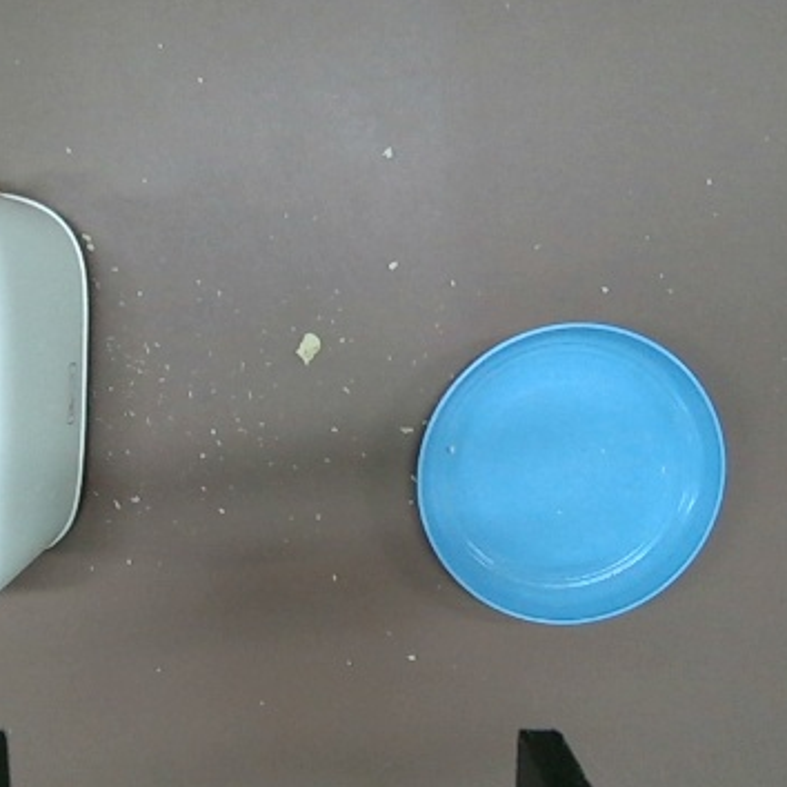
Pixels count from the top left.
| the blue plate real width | 0.20 metres |
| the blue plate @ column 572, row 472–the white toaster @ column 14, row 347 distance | 0.36 metres |
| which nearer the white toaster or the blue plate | the white toaster |
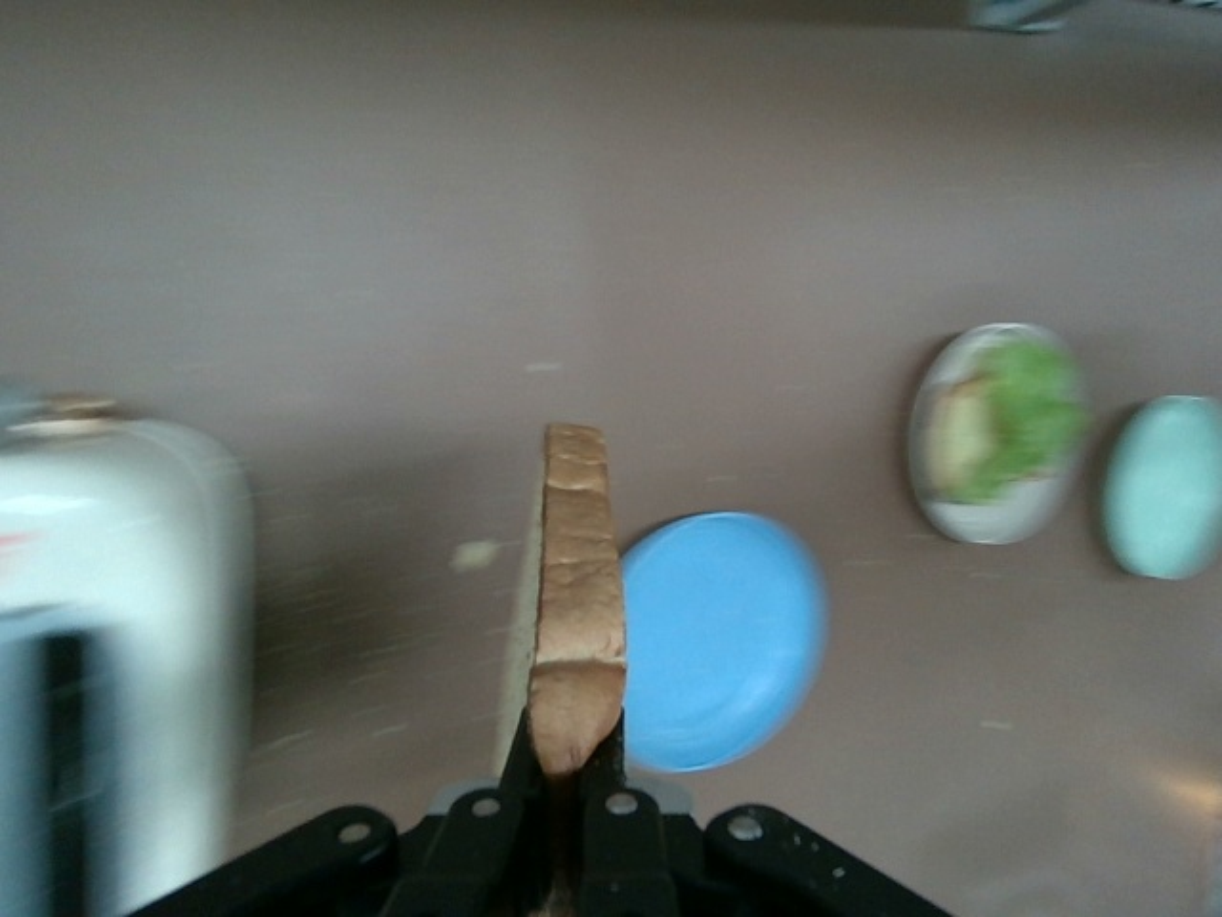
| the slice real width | 0.02 metres |
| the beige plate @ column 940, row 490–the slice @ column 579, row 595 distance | 0.55 metres |
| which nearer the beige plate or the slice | the slice |
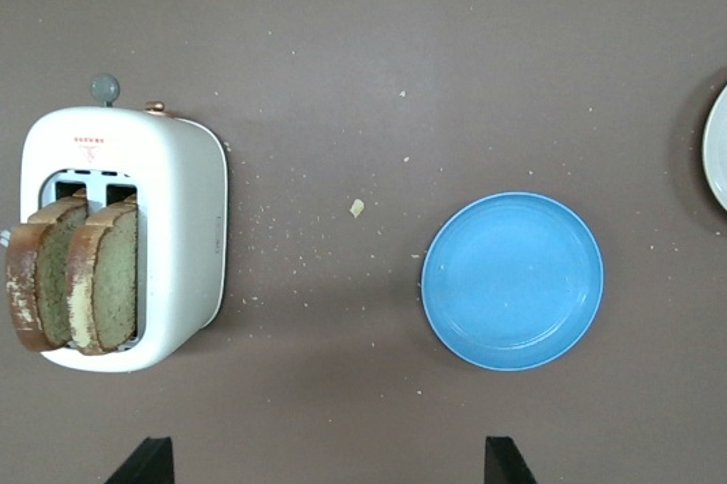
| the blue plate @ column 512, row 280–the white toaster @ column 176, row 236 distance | 0.36 metres |
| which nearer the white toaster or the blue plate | the white toaster |
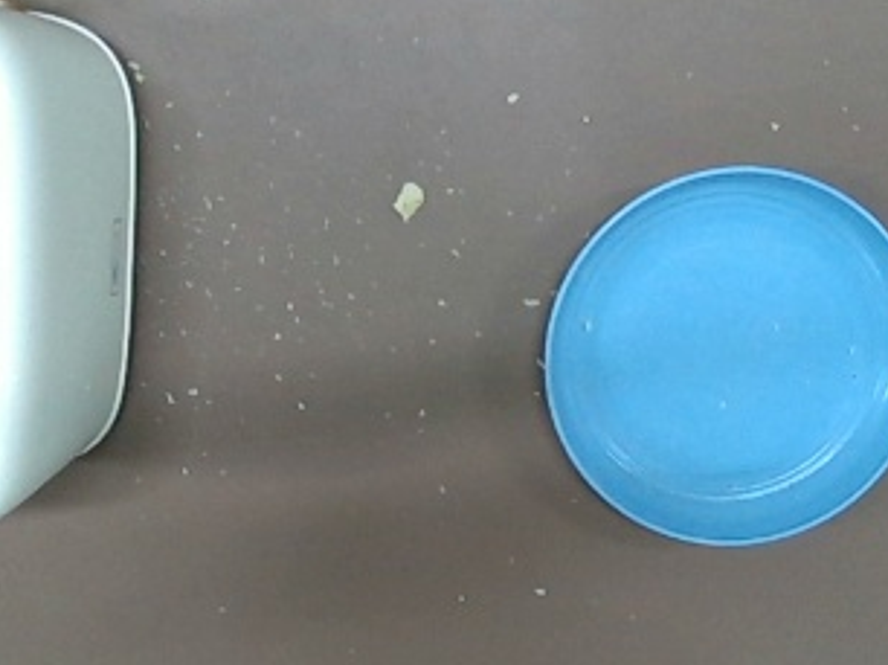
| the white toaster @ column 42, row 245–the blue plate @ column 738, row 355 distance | 0.35 metres |
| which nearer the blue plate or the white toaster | the white toaster |
